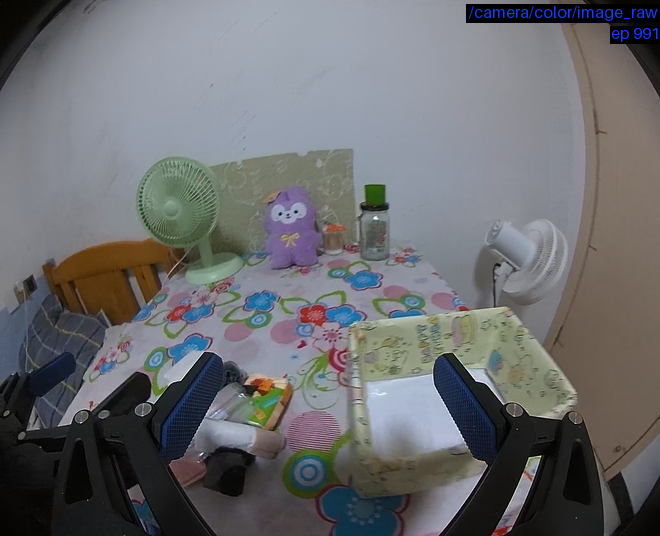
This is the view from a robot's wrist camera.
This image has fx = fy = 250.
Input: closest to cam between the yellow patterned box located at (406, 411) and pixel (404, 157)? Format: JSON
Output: {"result": "yellow patterned box located at (406, 411)"}
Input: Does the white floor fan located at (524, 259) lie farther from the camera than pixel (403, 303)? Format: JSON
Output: {"result": true}
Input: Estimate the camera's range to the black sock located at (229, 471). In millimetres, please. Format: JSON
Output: {"result_mm": 158}
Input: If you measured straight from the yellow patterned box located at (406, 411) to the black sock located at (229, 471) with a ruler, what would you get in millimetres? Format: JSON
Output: {"result_mm": 191}
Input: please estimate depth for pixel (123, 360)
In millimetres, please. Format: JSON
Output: {"result_mm": 335}
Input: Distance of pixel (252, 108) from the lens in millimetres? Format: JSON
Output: {"result_mm": 559}
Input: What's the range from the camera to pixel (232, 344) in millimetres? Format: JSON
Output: {"result_mm": 380}
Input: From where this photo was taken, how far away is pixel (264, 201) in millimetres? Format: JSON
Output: {"result_mm": 651}
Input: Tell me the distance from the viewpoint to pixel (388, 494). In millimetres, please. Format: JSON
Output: {"result_mm": 146}
